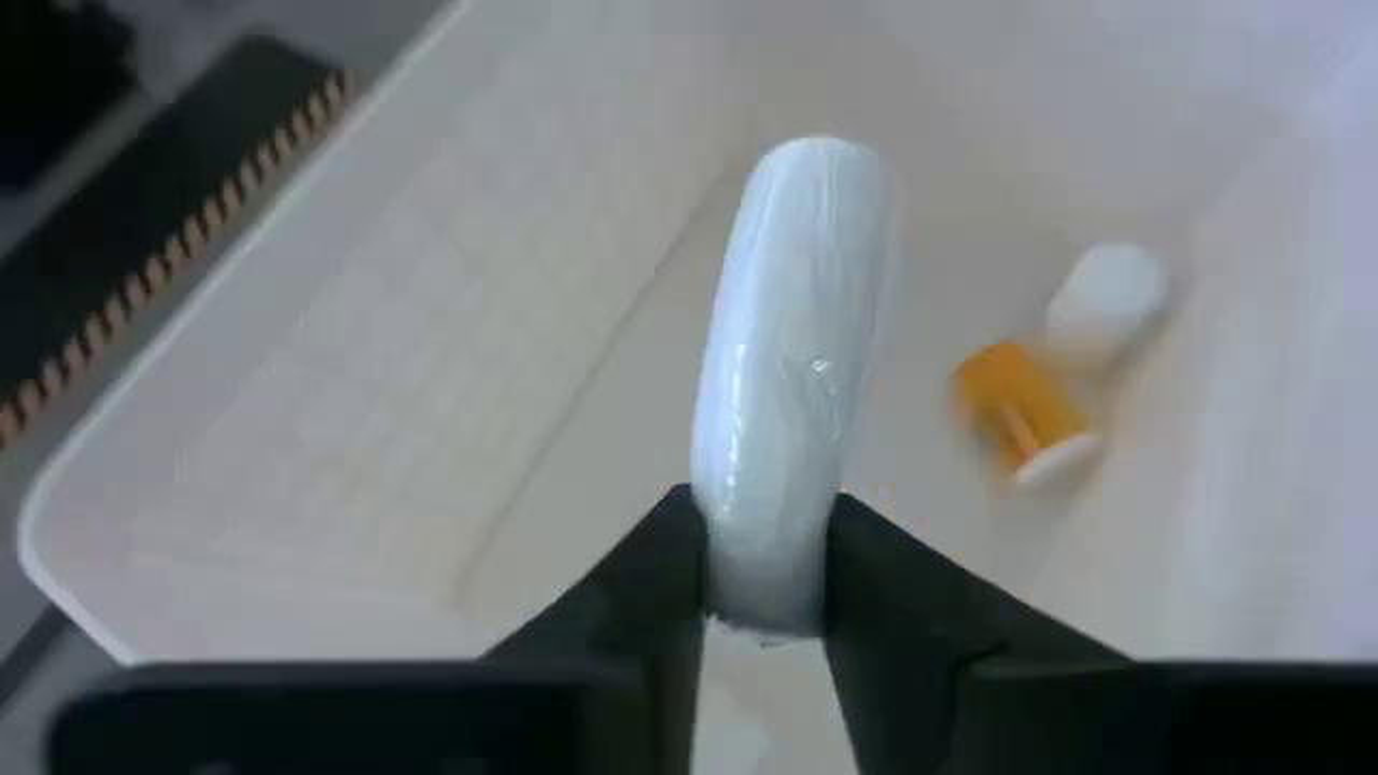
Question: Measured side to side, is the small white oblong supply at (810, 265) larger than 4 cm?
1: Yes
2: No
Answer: 2

